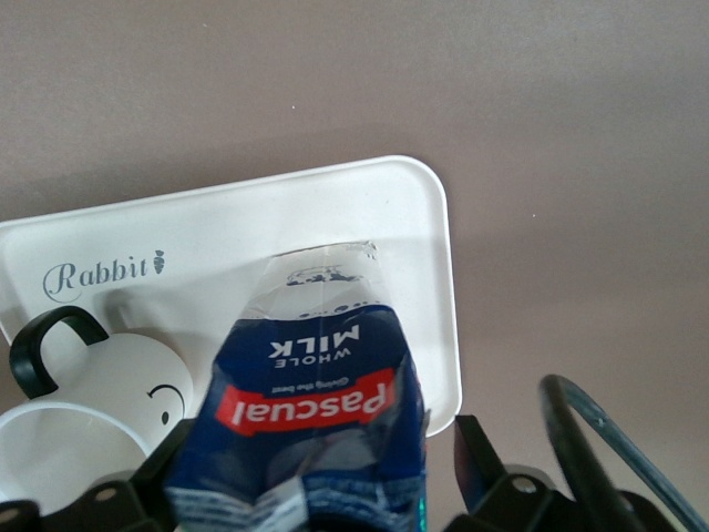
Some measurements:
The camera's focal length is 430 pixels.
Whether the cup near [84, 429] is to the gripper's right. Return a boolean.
False
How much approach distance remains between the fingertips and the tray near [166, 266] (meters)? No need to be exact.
Approx. 0.13 meters.
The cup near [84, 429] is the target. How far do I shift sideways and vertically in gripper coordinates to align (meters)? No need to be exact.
Left 0.18 meters, down 0.07 meters.
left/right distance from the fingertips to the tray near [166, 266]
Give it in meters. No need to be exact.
Left 0.12 meters.
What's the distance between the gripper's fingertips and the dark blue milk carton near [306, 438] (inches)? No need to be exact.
Approx. 2 inches.
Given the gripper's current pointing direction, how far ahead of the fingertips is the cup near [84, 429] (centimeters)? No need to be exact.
Approx. 13 centimeters.
